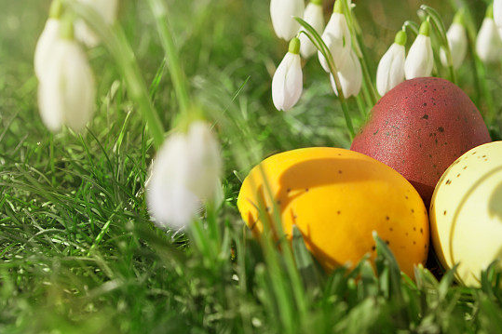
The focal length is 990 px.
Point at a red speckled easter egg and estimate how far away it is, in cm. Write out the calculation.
Position in the image: (422, 131)
Edges: (351, 148), (478, 113)
Span in the image = sqrt((478 - 351)^2 + (148 - 113)^2) = 132 px
Real span: about 3.9 cm
Depth = focal length * real span / span in the image = 990 * 3.9 / 132 = 29.2 cm
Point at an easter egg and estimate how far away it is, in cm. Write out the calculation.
Position in the image: (338, 205)
Edges: (245, 179), (427, 231)
Span in the image = sqrt((427 - 245)^2 + (231 - 179)^2) = 189 px
Real span: about 5.1 cm
Depth = focal length * real span / span in the image = 990 * 5.1 / 189 = 26.7 cm
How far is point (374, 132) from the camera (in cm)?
30.3
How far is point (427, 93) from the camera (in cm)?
29.7
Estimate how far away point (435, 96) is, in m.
0.30
